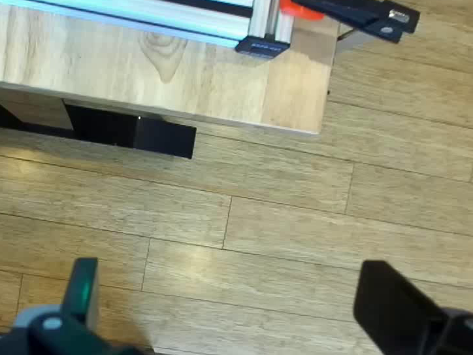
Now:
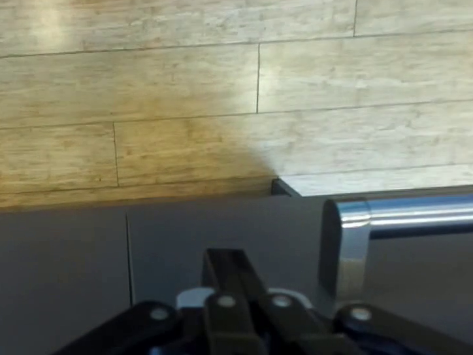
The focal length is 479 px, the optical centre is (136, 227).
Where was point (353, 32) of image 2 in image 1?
[222, 245]
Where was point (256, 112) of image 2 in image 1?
[140, 290]
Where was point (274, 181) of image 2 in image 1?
[147, 350]
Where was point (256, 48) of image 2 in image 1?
[147, 241]
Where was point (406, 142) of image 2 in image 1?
[258, 339]
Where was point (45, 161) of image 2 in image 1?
out of view
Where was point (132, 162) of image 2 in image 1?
hidden
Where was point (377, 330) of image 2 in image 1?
on the gripper
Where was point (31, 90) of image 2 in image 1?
out of view
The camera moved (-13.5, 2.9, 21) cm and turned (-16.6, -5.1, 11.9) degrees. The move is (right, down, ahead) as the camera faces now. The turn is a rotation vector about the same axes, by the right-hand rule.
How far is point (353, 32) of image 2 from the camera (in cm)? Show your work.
In image 1: (222, 245)
Lens distortion: small
Corrected for the turn = (222, 245) rotated by (16.6, 5.1, -11.9) degrees = (258, 79)
Disparity in x = 258 - 353 = -95 px
Pixels from centre = 258 - 136 = 122 px
Depth = (focal length · move right - pixels from centre · move ahead) / disparity = (479 · (-13.5) - 122 · 21) / (-95) = (-6466.5 - 2562) / (-95) = -9028.5 / (-95) = 95.0 cm
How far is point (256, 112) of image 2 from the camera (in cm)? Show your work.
In image 1: (140, 290)
Lens distortion: small
Corrected for the turn = (140, 290) rotated by (16.6, 5.1, -11.9) degrees = (181, 144)
Disparity in x = 181 - 256 = -75 px
Pixels from centre = 181 - 136 = 45 px
Depth = (focal length · move right - pixels from centre · move ahead) / disparity = (479 · (-13.5) - 45 · 21) / (-75) = (-6466.5 - 945) / (-75) = -7411.5 / (-75) = 98.8 cm
